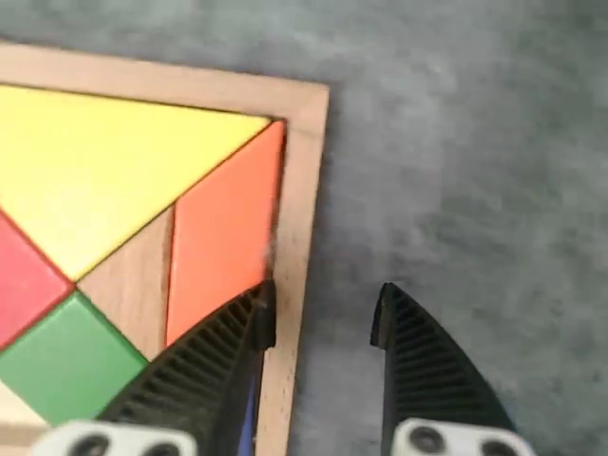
[request] How far is the surface at (354, 316) located from the surface at (503, 197)?
[reply] The vector from the surface at (354, 316) to the surface at (503, 197) has a length of 58 mm.
[request] Depth estimate for the surface at (503, 197), please.
[reply] The surface at (503, 197) appears at a camera distance of 129 mm.
[request] Work out how far the surface at (307, 281) is from the camera's viewpoint.
[reply] The surface at (307, 281) appears at a camera distance of 132 mm.
[request] What is the distance between the camera and the surface at (528, 240)?
[reply] The camera is separated from the surface at (528, 240) by 132 mm.
[request] Let me check the distance from the surface at (207, 239) to the surface at (528, 240).
[reply] The surface at (528, 240) lies at a distance from the surface at (207, 239) of about 98 mm.
[request] distance the surface at (446, 212) and the surface at (293, 417)
[reply] Taking depth into account, the surface at (446, 212) and the surface at (293, 417) are 82 mm apart.
[request] What's the distance to the surface at (293, 417) from the camera position?
[reply] From where the picture was taken, the surface at (293, 417) is about 142 mm away.
